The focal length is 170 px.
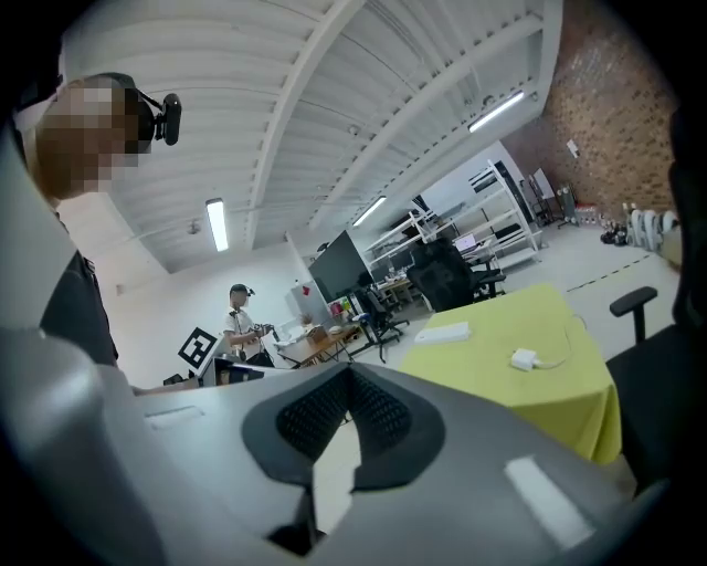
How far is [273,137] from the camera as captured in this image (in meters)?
1.210

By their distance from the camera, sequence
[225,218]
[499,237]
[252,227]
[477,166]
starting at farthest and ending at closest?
[477,166] → [499,237] → [252,227] → [225,218]

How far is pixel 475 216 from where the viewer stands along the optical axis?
362.0 centimetres

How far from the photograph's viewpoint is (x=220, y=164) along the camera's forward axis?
1324mm

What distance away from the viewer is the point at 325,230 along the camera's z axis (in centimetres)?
424.6

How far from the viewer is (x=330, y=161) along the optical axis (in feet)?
7.308

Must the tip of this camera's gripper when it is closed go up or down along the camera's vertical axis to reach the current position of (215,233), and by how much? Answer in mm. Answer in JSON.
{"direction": "up", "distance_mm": 664}

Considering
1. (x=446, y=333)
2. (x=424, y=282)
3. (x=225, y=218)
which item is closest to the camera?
(x=446, y=333)

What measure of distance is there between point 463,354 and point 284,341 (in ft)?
7.746

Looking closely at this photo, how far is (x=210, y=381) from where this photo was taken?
6.12 inches

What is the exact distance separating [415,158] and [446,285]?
3149mm

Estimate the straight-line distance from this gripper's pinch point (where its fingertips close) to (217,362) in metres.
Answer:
0.197

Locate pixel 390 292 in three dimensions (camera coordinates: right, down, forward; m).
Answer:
(0.930, 0.280, 3.968)

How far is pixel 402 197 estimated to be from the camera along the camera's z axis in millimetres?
3918

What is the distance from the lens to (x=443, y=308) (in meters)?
1.252

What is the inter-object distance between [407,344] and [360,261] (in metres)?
1.310

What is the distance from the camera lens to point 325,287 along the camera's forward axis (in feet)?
8.747

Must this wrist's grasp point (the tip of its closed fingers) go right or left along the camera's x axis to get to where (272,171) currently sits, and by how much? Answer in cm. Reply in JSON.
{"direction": "left", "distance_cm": 106.6}

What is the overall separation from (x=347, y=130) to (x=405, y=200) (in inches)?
102.86

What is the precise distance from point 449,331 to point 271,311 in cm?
317.4

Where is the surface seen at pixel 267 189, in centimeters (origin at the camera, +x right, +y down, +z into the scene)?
(-125.4, -136.1, 215.3)

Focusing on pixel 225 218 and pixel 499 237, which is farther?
pixel 499 237

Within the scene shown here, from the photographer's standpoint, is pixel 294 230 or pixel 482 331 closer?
pixel 482 331

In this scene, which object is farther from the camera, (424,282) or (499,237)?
(499,237)

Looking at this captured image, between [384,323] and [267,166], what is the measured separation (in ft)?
9.401

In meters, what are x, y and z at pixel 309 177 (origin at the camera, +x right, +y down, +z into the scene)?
(-0.669, -1.642, 2.360)

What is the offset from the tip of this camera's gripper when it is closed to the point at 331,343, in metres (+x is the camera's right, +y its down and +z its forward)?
(-0.167, 0.487, 1.280)
